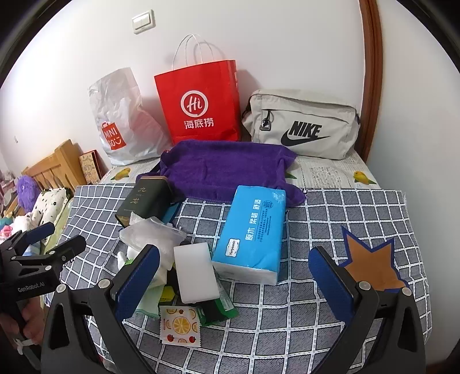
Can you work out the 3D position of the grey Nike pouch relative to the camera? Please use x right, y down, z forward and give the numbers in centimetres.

[22.5, -19.4, 42.3]

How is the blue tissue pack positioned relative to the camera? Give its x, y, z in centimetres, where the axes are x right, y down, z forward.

[1.7, 7.6, 21.8]

